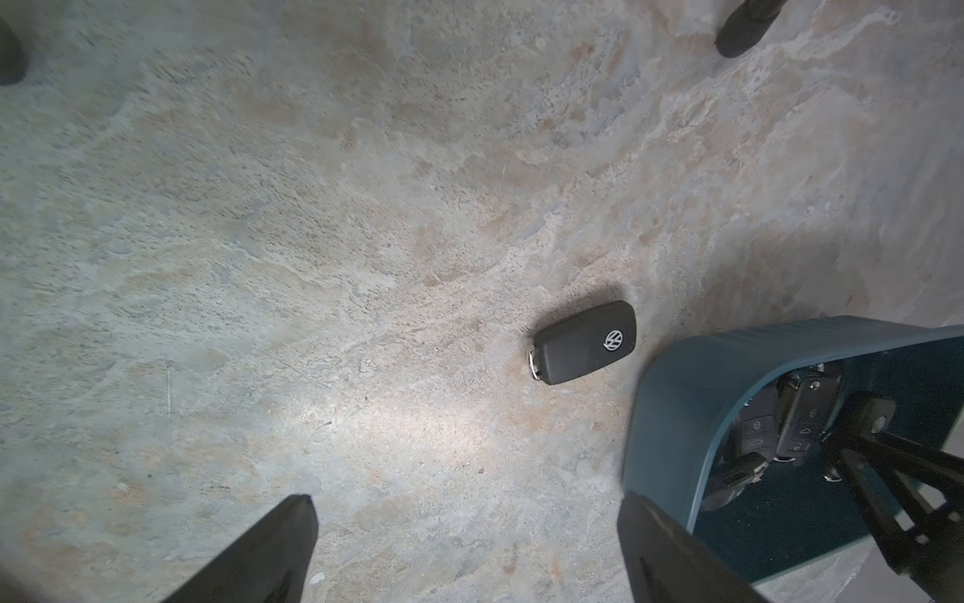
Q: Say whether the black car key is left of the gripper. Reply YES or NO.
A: NO
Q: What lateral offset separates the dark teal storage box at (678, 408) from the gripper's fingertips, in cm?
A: right by 12.1 cm
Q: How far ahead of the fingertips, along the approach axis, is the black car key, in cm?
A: about 10.0 cm
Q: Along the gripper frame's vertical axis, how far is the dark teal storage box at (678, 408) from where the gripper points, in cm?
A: down by 4.4 cm
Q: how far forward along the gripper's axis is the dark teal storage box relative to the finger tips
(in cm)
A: about 8.8 cm
